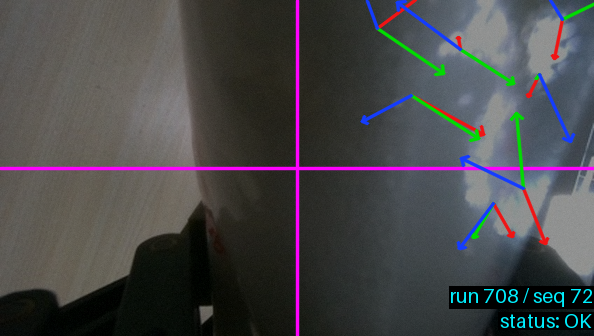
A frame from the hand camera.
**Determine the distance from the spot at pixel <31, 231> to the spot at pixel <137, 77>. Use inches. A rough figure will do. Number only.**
4

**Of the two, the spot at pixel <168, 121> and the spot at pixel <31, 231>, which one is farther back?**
spot at pixel <168, 121>

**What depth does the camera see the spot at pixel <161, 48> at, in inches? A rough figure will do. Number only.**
9

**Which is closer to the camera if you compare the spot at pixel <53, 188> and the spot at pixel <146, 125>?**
spot at pixel <53, 188>

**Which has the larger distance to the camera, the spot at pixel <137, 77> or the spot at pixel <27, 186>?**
spot at pixel <137, 77>

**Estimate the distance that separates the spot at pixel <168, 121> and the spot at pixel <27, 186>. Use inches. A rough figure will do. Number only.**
5

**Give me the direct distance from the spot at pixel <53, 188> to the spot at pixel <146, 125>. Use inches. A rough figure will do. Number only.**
3

